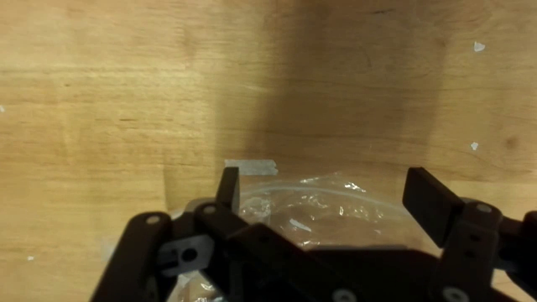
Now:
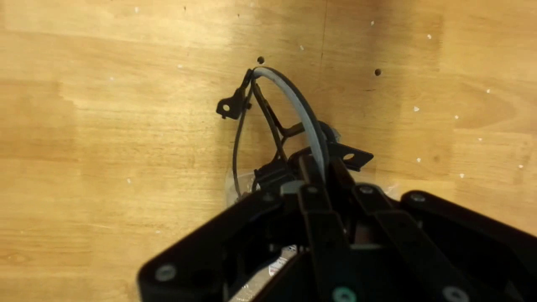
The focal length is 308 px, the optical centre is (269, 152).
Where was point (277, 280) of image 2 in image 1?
on the gripper
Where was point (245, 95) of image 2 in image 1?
moved
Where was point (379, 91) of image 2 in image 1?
[403, 12]
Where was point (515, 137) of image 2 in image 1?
out of view
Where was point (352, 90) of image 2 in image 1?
[345, 13]
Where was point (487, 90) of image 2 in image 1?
out of view
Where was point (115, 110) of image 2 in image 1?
out of view
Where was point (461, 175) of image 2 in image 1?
out of view
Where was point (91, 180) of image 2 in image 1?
out of view
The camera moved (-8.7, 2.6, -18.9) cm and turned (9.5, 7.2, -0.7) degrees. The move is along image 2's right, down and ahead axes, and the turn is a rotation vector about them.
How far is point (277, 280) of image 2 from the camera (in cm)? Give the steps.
In image 1: it moves with the camera, so can't triangulate
Estimated depth ≈ 8.3 cm
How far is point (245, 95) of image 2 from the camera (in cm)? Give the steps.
In image 1: it moved, so can't triangulate
Estimated depth ≈ 40.5 cm
